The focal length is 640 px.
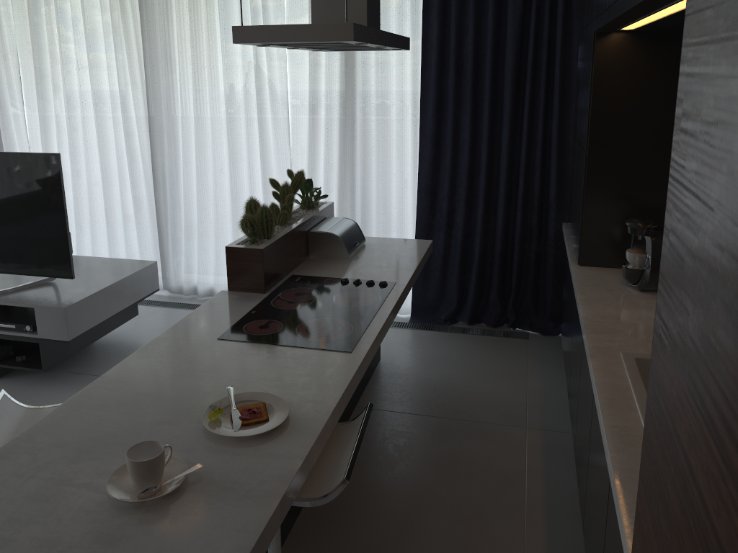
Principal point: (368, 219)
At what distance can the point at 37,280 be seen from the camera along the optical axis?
3712mm

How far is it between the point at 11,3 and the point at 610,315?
4.75 metres

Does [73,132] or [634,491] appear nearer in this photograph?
[634,491]

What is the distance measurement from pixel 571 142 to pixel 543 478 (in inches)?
82.2

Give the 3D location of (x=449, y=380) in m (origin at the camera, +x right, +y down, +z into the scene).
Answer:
(0.45, 0.91, 3.58)

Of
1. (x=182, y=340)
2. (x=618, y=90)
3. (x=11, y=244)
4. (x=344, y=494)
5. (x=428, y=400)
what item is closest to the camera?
(x=182, y=340)

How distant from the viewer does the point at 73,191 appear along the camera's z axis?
4.98 metres

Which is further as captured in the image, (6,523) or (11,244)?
(11,244)

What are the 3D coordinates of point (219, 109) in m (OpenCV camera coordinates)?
(-1.07, -0.79, 4.56)

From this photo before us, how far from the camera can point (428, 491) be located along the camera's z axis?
2642 millimetres

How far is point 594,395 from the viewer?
1.94 metres

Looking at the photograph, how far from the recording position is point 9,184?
3.50 m

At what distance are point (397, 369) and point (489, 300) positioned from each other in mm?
919

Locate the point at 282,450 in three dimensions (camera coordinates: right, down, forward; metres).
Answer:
(-0.22, 0.59, 1.62)

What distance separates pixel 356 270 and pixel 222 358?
3.49ft

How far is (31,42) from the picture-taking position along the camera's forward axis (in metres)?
4.75

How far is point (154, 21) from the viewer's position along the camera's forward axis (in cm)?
451

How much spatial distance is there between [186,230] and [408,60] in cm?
208

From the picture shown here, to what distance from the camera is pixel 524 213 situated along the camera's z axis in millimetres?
4095

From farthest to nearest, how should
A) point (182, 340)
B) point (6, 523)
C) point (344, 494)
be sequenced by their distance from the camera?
1. point (344, 494)
2. point (182, 340)
3. point (6, 523)

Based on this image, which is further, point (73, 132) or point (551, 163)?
point (73, 132)

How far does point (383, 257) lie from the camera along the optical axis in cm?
330

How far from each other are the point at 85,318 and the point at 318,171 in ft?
5.82
